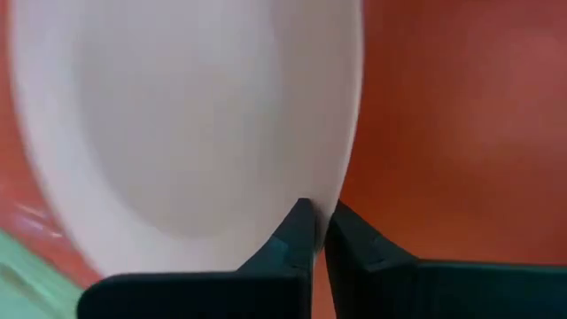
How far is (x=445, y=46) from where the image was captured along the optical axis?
0.392ft

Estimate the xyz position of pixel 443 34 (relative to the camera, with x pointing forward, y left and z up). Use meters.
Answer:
(0.119, -0.064, 0.052)

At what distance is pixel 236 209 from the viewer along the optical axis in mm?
149

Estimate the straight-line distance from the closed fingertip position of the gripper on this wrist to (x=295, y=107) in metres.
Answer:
0.047

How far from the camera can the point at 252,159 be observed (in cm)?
14.4

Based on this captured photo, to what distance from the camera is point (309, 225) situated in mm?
80

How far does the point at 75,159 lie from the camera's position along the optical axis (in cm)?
18.5

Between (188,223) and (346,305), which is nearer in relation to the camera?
(346,305)

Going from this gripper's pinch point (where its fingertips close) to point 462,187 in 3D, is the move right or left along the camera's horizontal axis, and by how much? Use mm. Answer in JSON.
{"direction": "right", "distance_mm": 62}

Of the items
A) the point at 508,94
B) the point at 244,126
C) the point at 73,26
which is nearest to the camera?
the point at 508,94

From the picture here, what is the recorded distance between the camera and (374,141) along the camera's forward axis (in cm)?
13.1

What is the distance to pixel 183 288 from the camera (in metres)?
0.035

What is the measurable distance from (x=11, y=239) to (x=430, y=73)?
12.66 inches

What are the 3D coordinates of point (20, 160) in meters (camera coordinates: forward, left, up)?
(0.220, 0.206, 0.000)

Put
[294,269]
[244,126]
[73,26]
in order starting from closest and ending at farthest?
[294,269]
[244,126]
[73,26]

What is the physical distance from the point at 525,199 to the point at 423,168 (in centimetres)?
3.9

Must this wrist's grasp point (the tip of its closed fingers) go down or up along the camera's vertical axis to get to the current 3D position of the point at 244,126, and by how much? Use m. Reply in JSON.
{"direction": "up", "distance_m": 0.035}

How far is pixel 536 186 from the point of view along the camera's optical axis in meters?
0.112

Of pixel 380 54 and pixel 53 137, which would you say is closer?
pixel 380 54

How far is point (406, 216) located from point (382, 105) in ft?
0.167

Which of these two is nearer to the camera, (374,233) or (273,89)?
(374,233)

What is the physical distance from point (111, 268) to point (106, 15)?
0.151 meters

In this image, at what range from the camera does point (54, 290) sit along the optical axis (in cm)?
22.0

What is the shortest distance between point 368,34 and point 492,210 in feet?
0.298

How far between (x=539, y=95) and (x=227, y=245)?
0.151 m

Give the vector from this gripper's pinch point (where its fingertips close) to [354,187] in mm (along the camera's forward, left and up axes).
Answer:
(26, -20, 6)

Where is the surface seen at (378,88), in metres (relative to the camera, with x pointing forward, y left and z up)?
(0.129, -0.040, 0.032)
